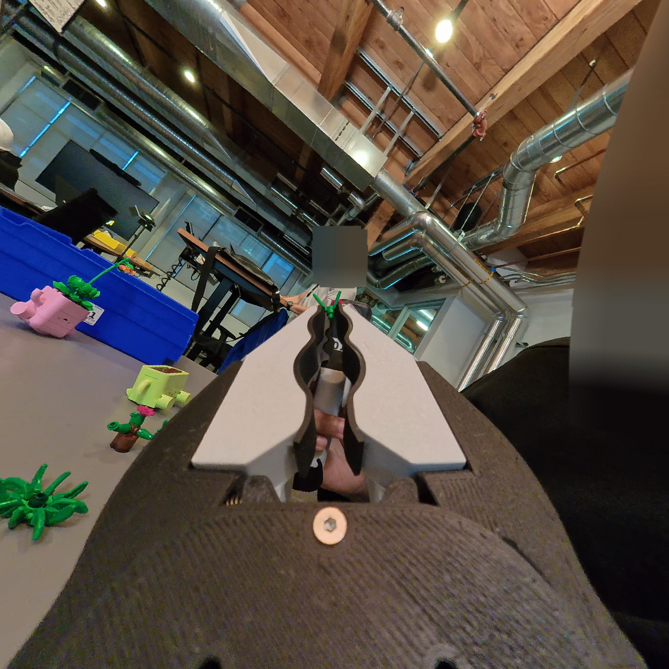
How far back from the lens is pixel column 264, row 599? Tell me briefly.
Estimated at 1.6 in.

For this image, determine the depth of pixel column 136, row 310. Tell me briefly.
Around 17.7 in.

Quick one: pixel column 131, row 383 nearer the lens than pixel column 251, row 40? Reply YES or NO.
YES

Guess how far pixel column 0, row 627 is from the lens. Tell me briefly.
That's 4.2 in.

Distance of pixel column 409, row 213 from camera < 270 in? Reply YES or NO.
YES

